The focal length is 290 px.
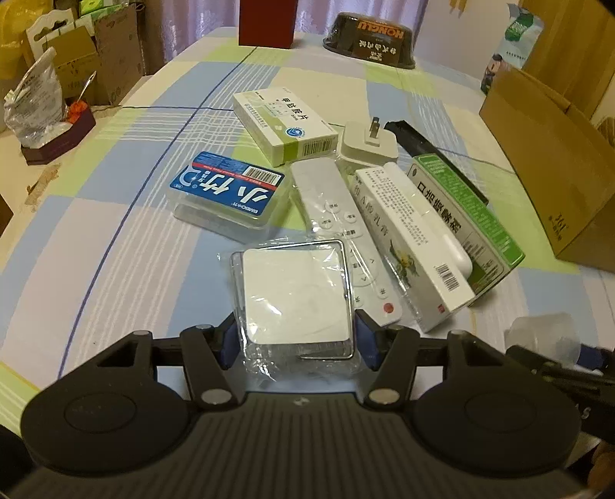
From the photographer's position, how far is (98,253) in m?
0.185

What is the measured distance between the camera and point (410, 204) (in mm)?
197

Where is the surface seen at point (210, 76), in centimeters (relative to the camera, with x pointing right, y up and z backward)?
(-14.1, 26.3, -37.4)

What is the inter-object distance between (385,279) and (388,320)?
2.9 cm

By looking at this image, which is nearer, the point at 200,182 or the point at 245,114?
the point at 200,182

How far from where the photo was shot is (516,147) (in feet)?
1.075

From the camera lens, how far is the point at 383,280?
0.614 feet

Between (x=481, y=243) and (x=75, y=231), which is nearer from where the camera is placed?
(x=481, y=243)

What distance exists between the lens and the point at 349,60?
1.556ft

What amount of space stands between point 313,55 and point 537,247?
494 mm

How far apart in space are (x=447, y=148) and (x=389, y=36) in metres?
0.319

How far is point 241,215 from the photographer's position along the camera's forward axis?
18.8 cm

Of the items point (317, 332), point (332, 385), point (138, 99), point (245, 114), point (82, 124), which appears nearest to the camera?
point (317, 332)

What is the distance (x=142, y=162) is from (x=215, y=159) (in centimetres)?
9.9

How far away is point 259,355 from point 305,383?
0.040m

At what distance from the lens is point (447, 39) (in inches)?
32.13

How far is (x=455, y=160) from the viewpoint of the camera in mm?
316

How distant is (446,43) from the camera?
32.59 inches

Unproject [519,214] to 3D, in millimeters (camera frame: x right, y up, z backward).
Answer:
(267, 38, -276)

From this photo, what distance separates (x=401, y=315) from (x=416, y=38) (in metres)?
1.551

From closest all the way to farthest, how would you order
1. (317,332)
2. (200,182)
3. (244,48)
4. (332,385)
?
1. (317,332)
2. (332,385)
3. (200,182)
4. (244,48)

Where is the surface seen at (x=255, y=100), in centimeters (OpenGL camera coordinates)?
(-5.2, 16.2, -28.9)

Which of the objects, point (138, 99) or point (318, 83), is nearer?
point (138, 99)
